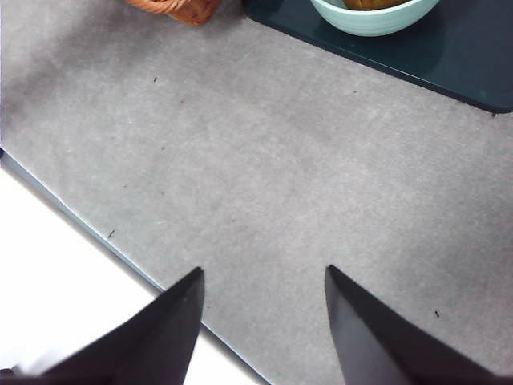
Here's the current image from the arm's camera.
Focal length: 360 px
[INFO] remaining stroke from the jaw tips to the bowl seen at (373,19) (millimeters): 180
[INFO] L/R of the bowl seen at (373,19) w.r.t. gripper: right
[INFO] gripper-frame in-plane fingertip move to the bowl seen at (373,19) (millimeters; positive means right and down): (78, -93)
